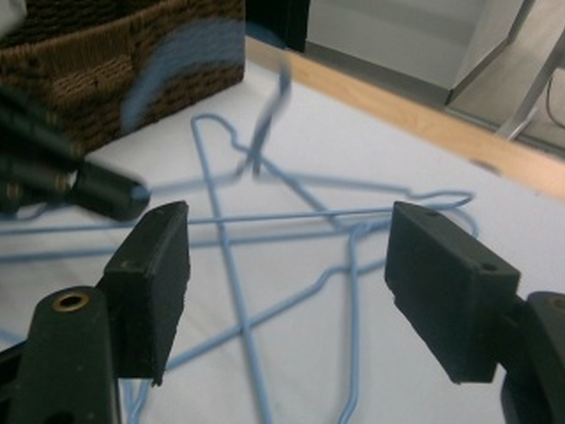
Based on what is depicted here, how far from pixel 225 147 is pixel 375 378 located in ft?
0.820

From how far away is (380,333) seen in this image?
257mm

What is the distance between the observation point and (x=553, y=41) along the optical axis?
2203 millimetres

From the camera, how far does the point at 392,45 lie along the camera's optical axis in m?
1.685

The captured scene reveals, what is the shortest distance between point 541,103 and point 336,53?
0.929 m

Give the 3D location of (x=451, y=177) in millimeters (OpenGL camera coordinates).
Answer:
(158, 32, -373)

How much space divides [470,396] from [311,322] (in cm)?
10.1

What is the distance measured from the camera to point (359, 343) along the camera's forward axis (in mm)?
251

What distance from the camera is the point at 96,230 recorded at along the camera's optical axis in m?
0.300

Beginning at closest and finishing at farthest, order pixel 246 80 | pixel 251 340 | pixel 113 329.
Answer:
pixel 113 329 → pixel 251 340 → pixel 246 80

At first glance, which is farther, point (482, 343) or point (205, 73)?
point (205, 73)

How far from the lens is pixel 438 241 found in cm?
8.2

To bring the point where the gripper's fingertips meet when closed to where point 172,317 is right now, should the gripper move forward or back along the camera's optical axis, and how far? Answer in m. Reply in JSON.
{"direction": "back", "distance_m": 0.031}

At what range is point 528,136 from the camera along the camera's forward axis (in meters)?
1.596

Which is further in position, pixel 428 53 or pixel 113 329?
pixel 428 53

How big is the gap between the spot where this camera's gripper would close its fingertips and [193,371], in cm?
15.8

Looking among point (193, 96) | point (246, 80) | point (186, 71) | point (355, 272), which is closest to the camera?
point (355, 272)

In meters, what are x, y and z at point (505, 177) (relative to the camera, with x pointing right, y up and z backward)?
(0.228, 0.035, -0.411)

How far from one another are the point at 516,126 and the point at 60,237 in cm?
170.6

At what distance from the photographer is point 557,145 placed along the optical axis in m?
1.571

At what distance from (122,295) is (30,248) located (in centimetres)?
27.2

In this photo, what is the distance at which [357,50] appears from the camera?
5.867 feet

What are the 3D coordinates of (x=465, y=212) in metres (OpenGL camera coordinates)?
(0.156, -0.001, -0.340)

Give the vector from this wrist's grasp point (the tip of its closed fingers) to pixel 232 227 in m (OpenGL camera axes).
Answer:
(-0.042, -0.006, -0.200)

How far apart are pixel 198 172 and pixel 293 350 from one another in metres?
0.189

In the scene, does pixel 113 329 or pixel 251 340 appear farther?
pixel 251 340

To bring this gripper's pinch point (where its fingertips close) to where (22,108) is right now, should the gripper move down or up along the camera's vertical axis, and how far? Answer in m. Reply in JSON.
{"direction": "up", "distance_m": 0.064}
